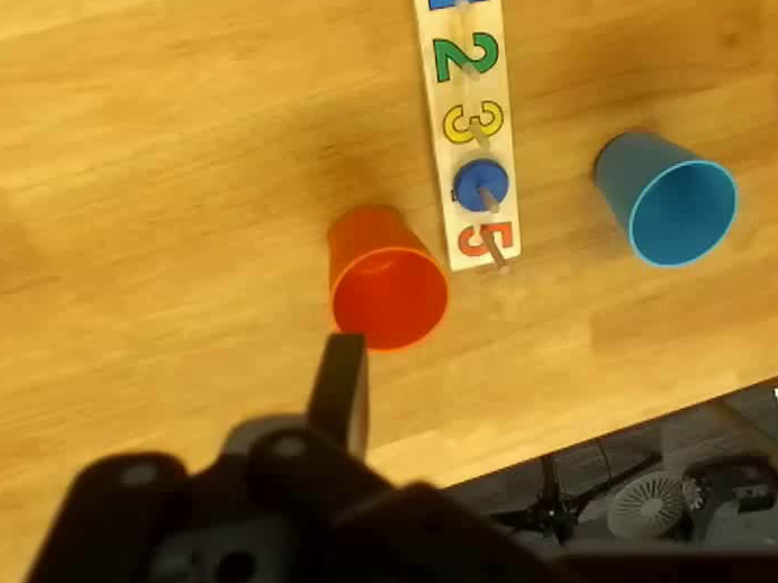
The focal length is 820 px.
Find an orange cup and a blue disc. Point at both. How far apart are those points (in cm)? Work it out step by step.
Orange cup: at (386, 276), depth ≈ 59.9 cm
Blue disc: at (481, 173), depth ≈ 55.8 cm
Offset in the image plane ≈ 9.8 cm
Depth offset = 59.9 - 55.8 = 4.1 cm
Straight-line distance = √(offset in the image plane² + depth offset²) = √(9.8² + 4.1²) = 10.6 cm
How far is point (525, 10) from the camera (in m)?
0.528
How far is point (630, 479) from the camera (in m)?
1.818
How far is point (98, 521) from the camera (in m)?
0.096
